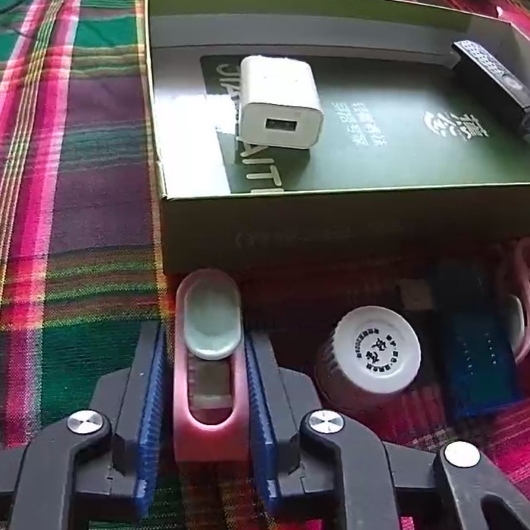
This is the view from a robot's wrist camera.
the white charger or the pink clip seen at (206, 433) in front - The pink clip
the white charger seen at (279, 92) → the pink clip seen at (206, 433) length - 13 cm
